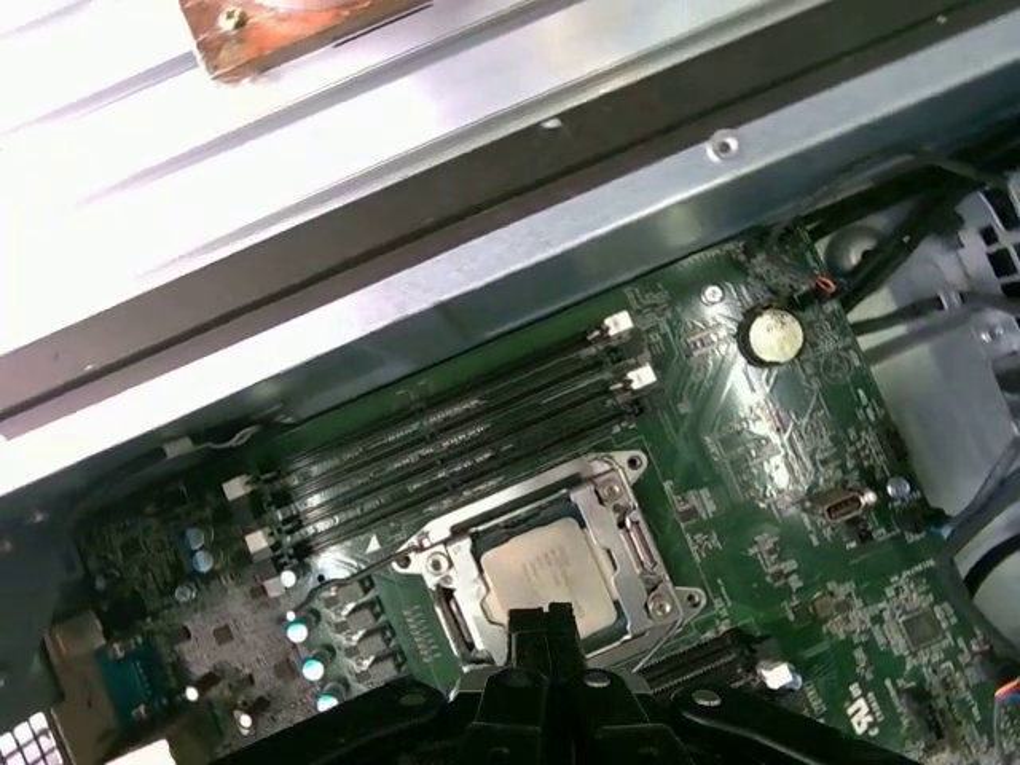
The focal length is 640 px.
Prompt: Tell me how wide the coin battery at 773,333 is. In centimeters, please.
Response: Best guess: 2.4 cm.

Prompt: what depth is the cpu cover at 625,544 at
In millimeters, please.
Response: Estimated at 230 mm.

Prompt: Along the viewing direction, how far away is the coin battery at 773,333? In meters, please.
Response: Roughly 0.232 m.

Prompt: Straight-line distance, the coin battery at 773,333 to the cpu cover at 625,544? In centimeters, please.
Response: Around 9.5 cm, point to point.

